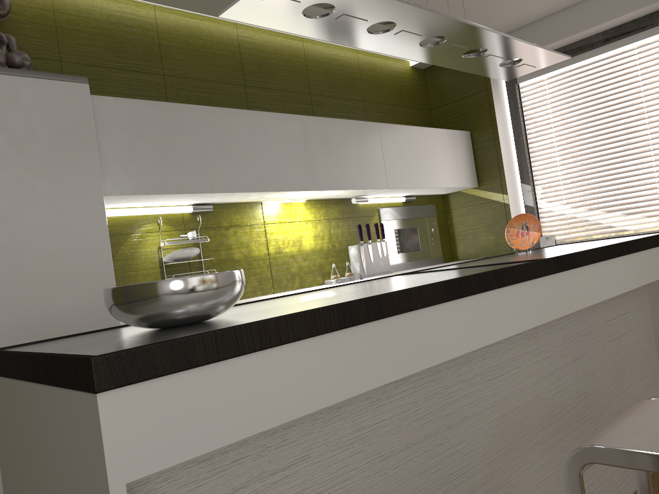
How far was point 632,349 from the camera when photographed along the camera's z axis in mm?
2752

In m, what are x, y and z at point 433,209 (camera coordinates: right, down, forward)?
(0.82, -0.30, 4.48)

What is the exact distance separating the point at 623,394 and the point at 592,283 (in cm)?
89

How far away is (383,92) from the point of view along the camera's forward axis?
4251 millimetres

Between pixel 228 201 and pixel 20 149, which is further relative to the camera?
pixel 228 201

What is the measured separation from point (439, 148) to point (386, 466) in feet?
9.64

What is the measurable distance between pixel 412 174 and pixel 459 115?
938mm

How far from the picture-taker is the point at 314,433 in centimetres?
137

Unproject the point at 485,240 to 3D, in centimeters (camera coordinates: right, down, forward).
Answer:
(120, -5, 438)

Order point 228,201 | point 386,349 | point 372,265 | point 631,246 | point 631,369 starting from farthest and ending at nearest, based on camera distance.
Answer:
1. point 372,265
2. point 228,201
3. point 631,369
4. point 631,246
5. point 386,349

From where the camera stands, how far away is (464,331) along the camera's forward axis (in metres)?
1.48

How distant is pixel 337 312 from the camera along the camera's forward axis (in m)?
1.18

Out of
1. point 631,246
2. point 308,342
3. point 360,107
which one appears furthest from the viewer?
point 360,107

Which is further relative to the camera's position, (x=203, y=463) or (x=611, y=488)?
(x=611, y=488)

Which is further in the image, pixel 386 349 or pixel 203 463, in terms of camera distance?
pixel 386 349

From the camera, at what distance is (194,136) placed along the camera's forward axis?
2.71m

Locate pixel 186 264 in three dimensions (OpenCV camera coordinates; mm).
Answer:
(-747, 92, 2976)

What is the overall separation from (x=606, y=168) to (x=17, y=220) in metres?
3.55

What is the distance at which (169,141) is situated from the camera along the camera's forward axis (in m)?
2.62

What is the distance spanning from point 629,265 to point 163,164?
204 centimetres

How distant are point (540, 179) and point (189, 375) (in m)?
3.81

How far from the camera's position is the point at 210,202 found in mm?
3052

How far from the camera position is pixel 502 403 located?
193cm
